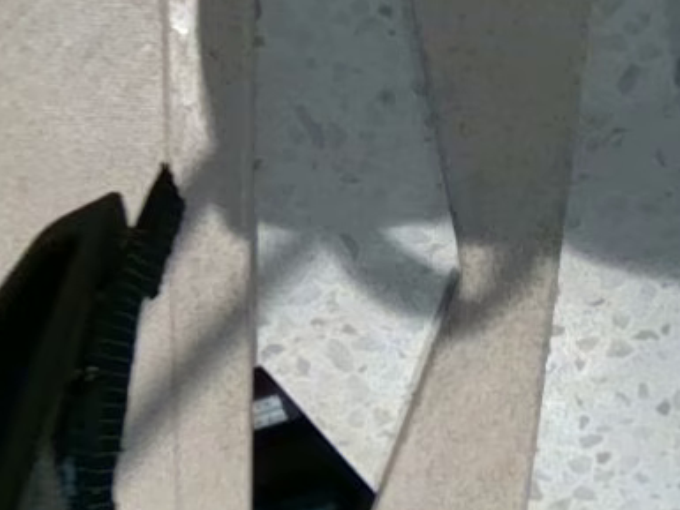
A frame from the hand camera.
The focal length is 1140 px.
the spot at pixel [69, 246] z-depth (inches)	4.5
the spot at pixel [244, 124] z-depth (inches)	6.8
the spot at pixel [78, 394] z-depth (inches)	3.9
the spot at pixel [299, 96] z-depth (inches)	6.7
the spot at pixel [537, 447] z-depth (inches)	7.7
the spot at pixel [645, 440] z-depth (inches)	7.6
lens-to-spot at pixel [488, 246] distance (inches)	7.0
